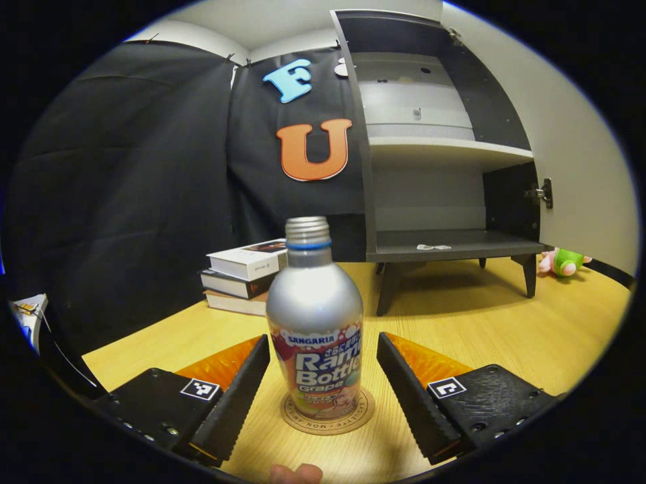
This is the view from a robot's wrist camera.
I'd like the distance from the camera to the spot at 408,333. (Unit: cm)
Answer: 28.9cm
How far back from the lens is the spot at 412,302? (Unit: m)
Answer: 0.396m
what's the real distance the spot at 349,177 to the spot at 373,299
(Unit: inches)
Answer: 18.7in
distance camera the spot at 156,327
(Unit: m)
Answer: 0.304m
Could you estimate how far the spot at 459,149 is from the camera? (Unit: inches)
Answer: 10.5in
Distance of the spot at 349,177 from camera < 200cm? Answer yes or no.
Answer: yes
